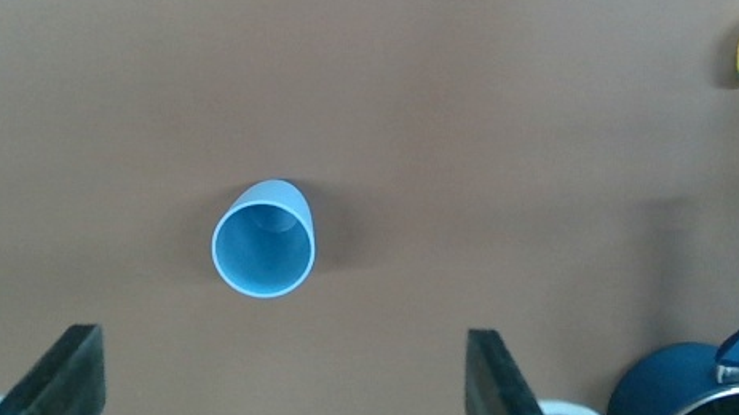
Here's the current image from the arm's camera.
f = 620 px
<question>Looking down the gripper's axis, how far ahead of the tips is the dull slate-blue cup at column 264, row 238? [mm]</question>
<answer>381</answer>
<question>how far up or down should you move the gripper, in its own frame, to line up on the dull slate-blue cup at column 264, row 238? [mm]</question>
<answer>92 down</answer>
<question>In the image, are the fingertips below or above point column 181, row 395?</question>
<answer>above</answer>
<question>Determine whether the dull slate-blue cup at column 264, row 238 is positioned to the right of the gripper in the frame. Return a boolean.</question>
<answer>false</answer>
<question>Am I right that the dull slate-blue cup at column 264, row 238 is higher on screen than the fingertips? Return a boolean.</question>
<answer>true</answer>
